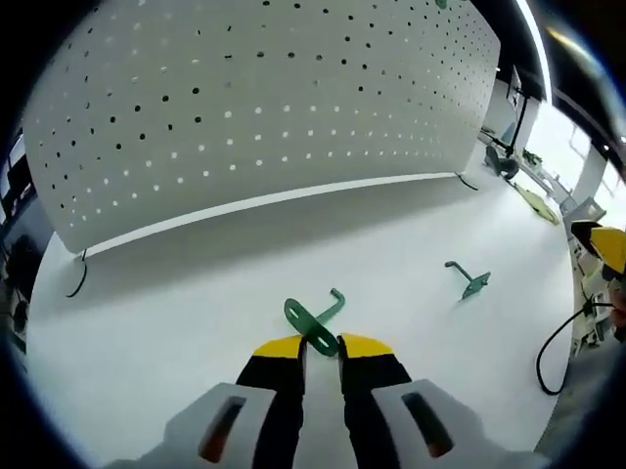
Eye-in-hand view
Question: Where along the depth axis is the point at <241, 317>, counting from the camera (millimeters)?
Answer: 128 millimeters

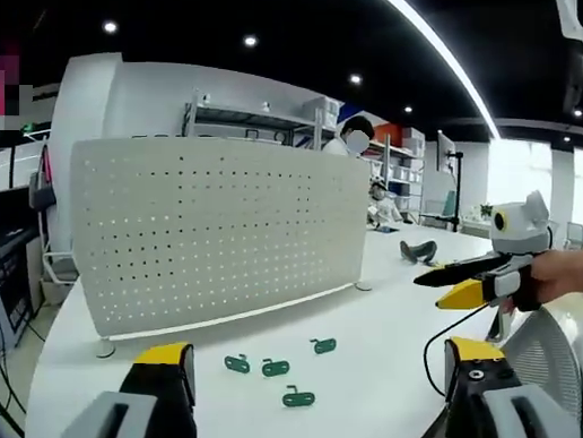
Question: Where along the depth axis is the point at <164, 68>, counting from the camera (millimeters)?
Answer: 2149 millimeters

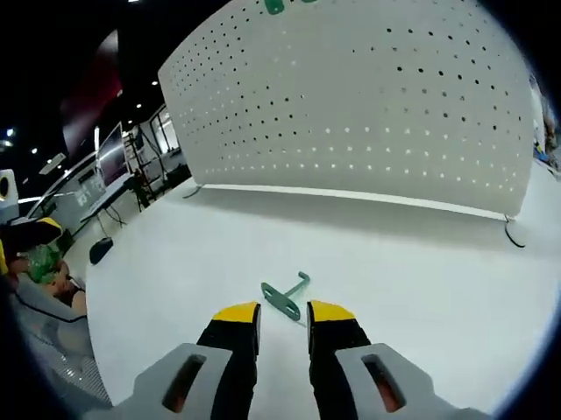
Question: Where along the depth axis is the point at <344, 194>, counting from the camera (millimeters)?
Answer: 268 millimeters

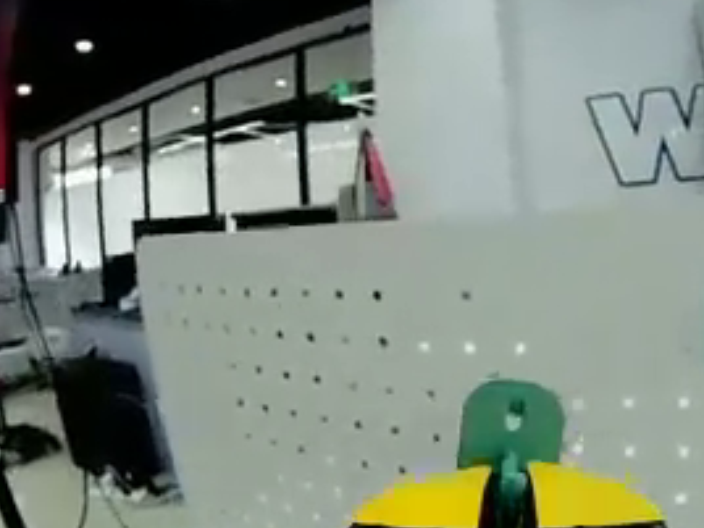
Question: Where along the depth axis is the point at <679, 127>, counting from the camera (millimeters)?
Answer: 2107 millimeters

